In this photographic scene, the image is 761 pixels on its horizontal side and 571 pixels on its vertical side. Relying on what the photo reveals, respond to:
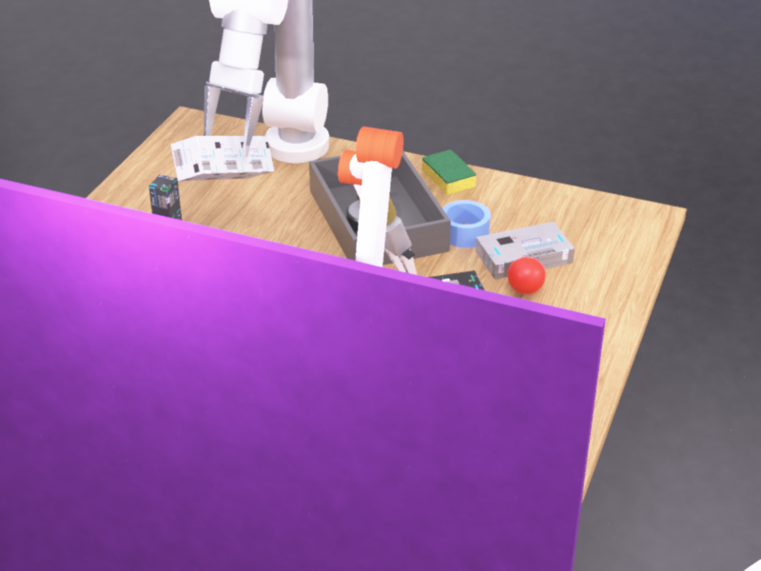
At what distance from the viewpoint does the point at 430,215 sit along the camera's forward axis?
8.744 feet

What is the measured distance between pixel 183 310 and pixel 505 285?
0.718 m

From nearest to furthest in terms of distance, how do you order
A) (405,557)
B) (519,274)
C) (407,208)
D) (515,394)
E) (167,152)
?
(515,394), (405,557), (519,274), (407,208), (167,152)

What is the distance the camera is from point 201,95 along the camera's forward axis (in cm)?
467.5

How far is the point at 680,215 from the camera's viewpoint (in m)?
2.722

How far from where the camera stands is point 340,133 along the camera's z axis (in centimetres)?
446.5

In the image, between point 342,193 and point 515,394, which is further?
point 342,193

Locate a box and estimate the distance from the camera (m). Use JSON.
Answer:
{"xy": [221, 158], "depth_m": 2.411}

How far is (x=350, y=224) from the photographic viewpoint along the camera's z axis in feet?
8.738

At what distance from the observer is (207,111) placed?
246.5 cm

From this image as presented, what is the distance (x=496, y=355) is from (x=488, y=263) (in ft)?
2.268

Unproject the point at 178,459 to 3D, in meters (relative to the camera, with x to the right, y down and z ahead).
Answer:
(-0.351, 0.302, 2.291)

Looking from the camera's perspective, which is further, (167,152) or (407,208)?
(167,152)

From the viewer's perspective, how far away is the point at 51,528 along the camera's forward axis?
2.561m

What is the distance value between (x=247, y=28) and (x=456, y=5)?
3004 mm

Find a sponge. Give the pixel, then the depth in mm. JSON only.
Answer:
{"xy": [449, 171], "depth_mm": 2793}

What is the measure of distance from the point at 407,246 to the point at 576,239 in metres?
0.520

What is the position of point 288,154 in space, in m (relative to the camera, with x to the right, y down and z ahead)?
(-0.200, -0.284, 2.866)

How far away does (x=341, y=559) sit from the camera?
228.3 centimetres
